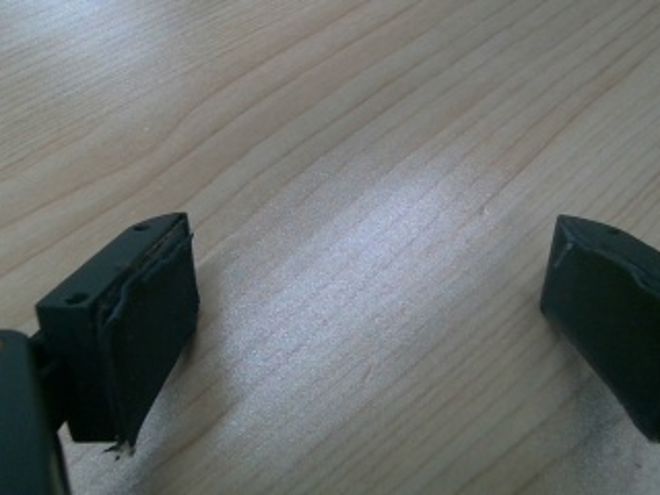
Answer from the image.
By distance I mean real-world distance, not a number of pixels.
[INFO] distance between pixel <73, 188> and pixel <166, 83>: 41 millimeters
[INFO] distance between pixel <172, 250> and pixel <333, 194>: 46 millimeters
[INFO] distance between pixel <607, 75> and pixel <613, 81>: 3 millimeters
[INFO] pixel <574, 273> z distance from camera: 75 millimeters
